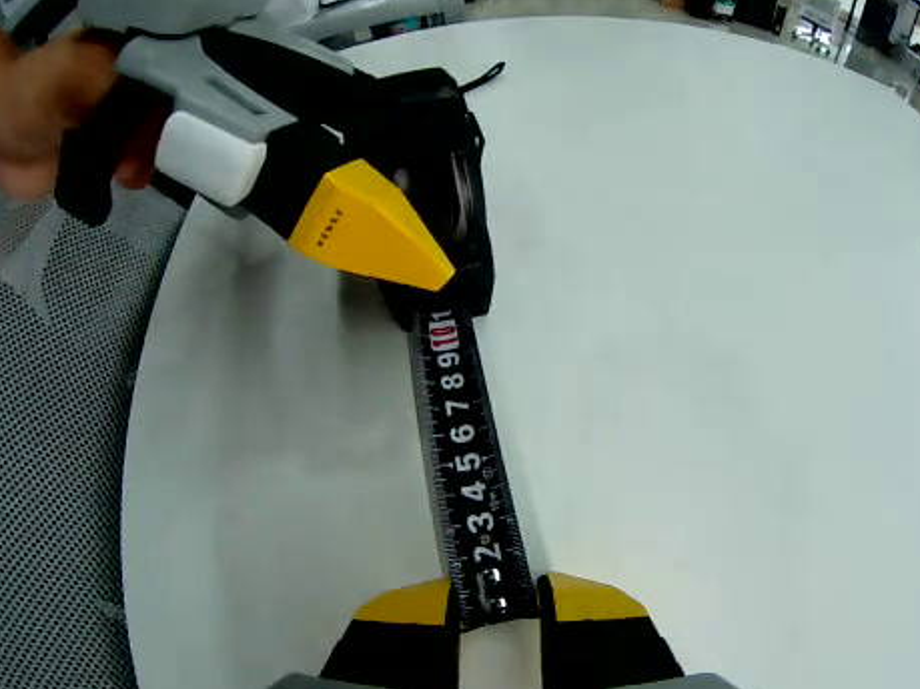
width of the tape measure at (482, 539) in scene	2 cm
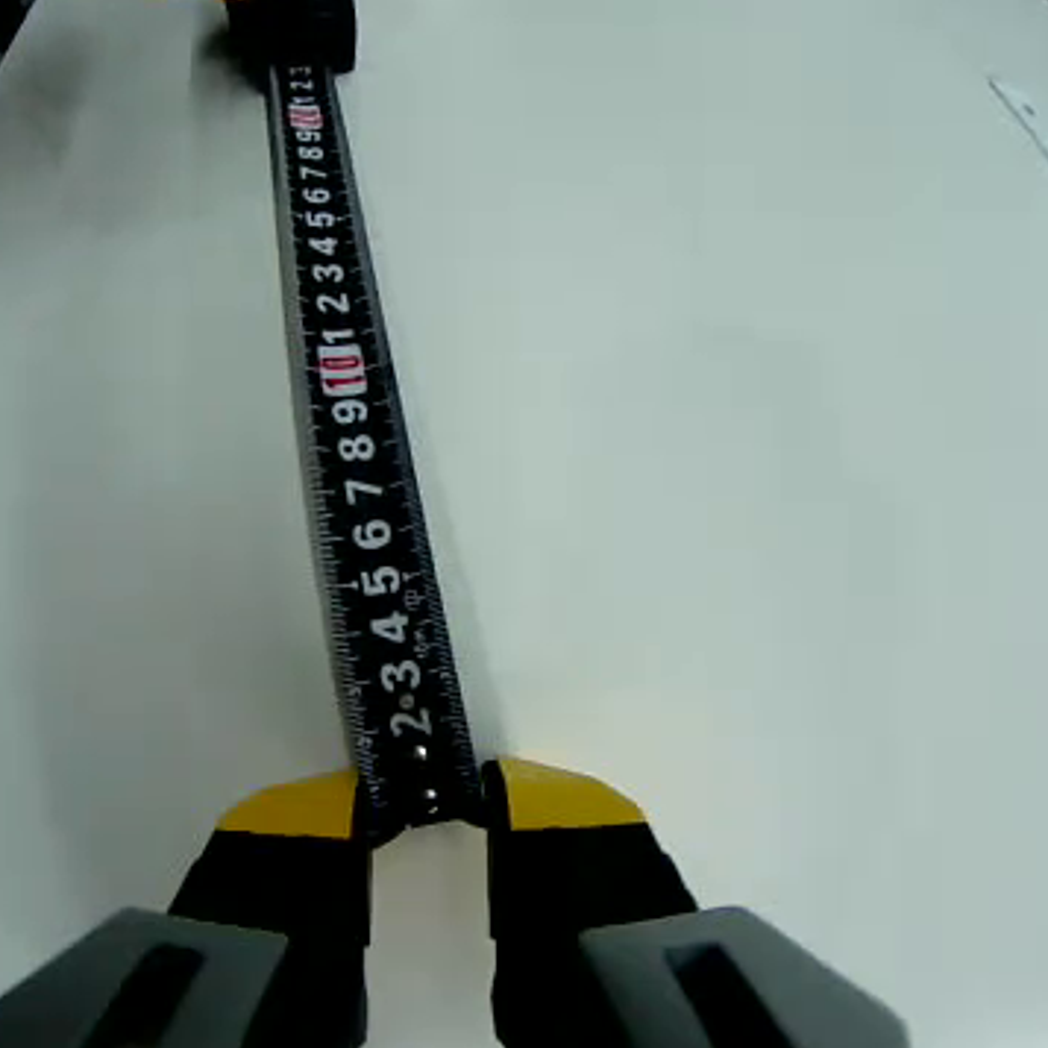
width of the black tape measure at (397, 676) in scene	2 cm
